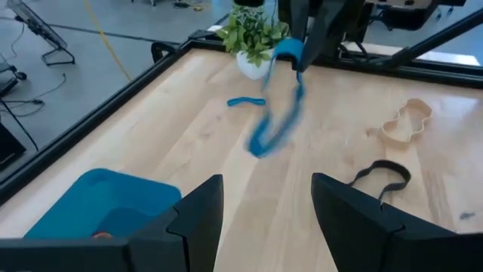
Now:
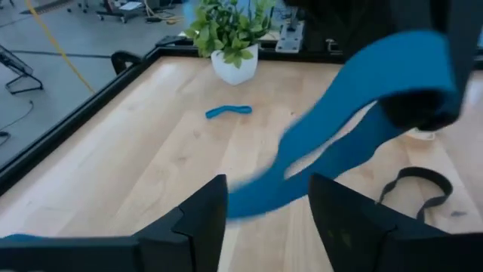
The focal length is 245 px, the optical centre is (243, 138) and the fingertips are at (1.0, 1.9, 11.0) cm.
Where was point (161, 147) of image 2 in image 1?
[190, 125]
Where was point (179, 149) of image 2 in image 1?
[205, 128]
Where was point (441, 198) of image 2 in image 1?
[401, 184]
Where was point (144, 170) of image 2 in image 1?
[177, 140]
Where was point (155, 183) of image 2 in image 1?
[184, 150]
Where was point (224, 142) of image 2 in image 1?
[240, 126]
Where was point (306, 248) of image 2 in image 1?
[291, 209]
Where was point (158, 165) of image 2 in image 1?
[187, 137]
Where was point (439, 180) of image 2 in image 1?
[403, 172]
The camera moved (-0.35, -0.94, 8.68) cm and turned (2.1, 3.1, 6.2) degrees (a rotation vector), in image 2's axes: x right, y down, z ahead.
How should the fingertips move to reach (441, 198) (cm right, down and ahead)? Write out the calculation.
Match in image 1: (401, 184)
Lens distortion: small
Without the rotation = (401, 184) rotated by (-2.1, -3.1, -6.2) degrees = (388, 175)
Parallax in x = 388 - 441 = -53 px
Pixels from centre = 388 - 243 = 145 px
Depth = (focal length * move right - pixels from centre * move ahead) / parallax = (245 * (-0.35) - 145 * 8.68) / (-53) = (-85.75 - 1258.6) / (-53) = -1344.35 / (-53) = 25.4 cm
Right of the camera ≈ 20.8 cm
Down from the camera ≈ 6.3 cm
From the fingertips = (right, down, depth) - fingertips = (20.8, 6.3, 25.4) - (1.0, 1.9, 11.0) = (19.8, 4.4, 14.4) cm
Is that point where the fingertips would close? no
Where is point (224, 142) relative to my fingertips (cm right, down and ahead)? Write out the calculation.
Match in image 1: (240, 126)
Lens distortion: small
Without the rotation = (240, 126) rotated by (-2.1, -3.1, -6.2) degrees = (226, 136)
Parallax in y = 136 - 142 = -6 px, too small to triangulate
Depth by eye ≈ 34.4 cm
Right of the camera = (x - centre x) * depth / focal length = (224 - 243) * 34.4 / 245 = -2.7 cm
Down from the camera = (y - centre y) * depth / focal length = (142 - 138) * 34.4 / 245 = 0.6 cm
From the fingertips = (right, down, depth) - fingertips = (-2.7, 0.6, 34.4) - (1.0, 1.9, 11.0) = (-3.7, -1.3, 23.4) cm
Is that point where the fingertips would close? no
